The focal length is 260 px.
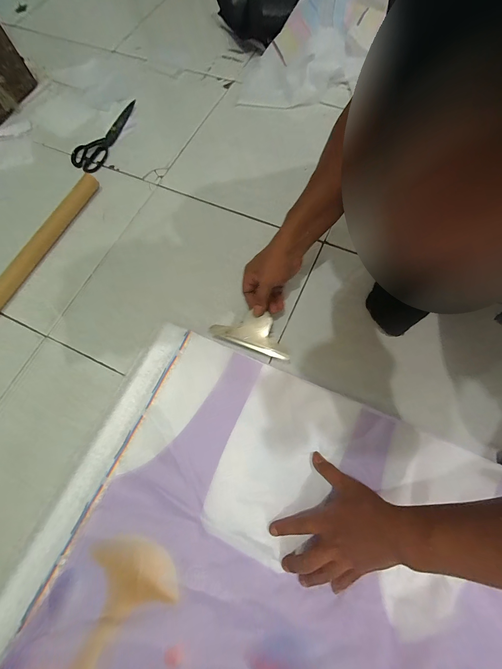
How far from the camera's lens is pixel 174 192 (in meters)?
0.579

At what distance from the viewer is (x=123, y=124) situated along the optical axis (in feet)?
2.087

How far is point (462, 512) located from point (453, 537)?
0.080ft

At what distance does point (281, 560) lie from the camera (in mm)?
355

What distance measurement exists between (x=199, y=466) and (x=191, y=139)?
0.709 m

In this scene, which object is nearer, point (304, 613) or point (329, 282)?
point (304, 613)

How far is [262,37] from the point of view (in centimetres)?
70.7

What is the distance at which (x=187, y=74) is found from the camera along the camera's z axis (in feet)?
2.329

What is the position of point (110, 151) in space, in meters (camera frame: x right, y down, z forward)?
(-0.332, -0.434, 0.618)

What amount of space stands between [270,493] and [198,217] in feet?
1.757

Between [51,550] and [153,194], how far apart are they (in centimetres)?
65.4

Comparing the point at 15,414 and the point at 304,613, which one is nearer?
the point at 304,613

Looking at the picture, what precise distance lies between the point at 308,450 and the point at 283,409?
70 millimetres

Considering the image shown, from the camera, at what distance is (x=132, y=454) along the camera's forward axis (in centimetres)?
40.1

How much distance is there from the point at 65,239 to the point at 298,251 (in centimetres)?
46.4

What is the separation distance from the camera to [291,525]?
1.171 feet

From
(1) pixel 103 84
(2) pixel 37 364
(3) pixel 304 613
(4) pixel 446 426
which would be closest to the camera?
(3) pixel 304 613

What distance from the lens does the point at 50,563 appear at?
35.7 centimetres

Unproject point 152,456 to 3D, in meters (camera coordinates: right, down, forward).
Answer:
(-0.151, 0.187, 0.400)

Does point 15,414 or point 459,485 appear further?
point 15,414

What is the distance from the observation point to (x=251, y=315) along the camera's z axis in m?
0.443

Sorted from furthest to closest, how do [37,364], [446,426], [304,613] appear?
[37,364] → [446,426] → [304,613]

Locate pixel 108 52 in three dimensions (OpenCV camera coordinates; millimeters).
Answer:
(-405, -803, 743)
